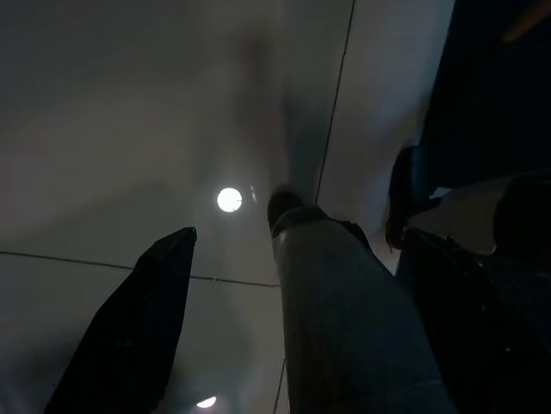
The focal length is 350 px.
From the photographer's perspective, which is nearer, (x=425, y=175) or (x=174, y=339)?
(x=174, y=339)

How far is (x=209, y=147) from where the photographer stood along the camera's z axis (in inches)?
22.82

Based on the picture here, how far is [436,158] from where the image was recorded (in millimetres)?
635

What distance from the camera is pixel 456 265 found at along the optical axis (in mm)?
82

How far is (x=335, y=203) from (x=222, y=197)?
19.8 cm

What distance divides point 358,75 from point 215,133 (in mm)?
261

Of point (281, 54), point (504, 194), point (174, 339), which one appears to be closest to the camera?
point (174, 339)

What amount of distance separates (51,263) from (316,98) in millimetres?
523

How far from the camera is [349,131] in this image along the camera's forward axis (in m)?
0.607

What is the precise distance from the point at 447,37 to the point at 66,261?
755mm

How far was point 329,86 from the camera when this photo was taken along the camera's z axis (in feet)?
1.939

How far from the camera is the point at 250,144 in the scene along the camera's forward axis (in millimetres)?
588

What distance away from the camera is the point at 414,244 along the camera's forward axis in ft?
0.342

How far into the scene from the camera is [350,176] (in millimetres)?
620

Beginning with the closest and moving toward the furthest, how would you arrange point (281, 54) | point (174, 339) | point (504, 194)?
point (174, 339), point (504, 194), point (281, 54)

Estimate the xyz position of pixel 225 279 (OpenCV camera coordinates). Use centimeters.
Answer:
(-9.2, 12.8, 61.6)

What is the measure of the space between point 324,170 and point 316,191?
0.130 feet

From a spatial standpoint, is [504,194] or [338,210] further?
[338,210]

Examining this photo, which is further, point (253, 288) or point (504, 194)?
point (253, 288)

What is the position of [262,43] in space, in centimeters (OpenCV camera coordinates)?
(-2.6, -26.2, 56.5)

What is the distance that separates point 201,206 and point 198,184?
0.125 ft

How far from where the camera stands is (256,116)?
58.2cm

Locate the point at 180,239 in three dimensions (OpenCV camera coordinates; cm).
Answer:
(-2.8, 0.9, 10.0)
